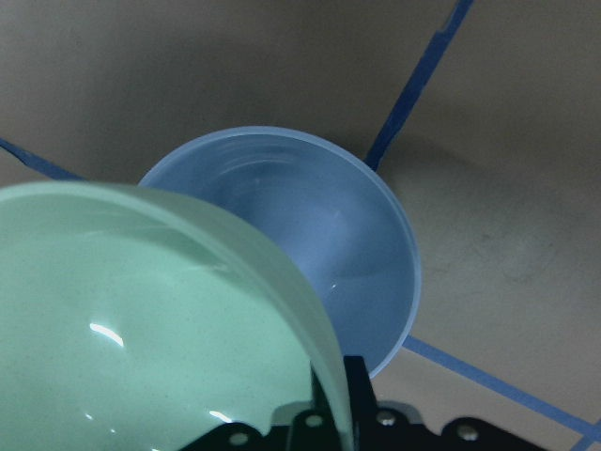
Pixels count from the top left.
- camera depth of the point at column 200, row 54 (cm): 24.8
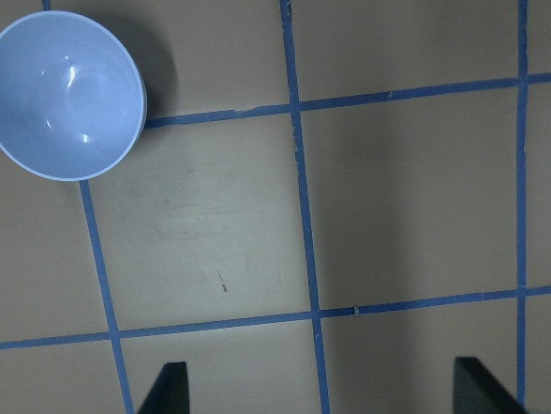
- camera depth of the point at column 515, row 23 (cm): 44.2
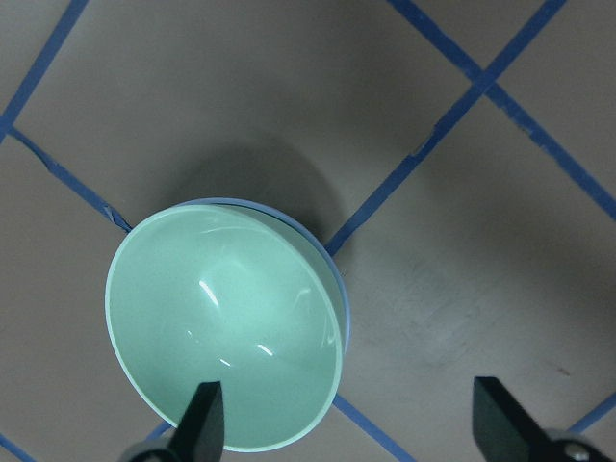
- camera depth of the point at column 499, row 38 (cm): 28.4
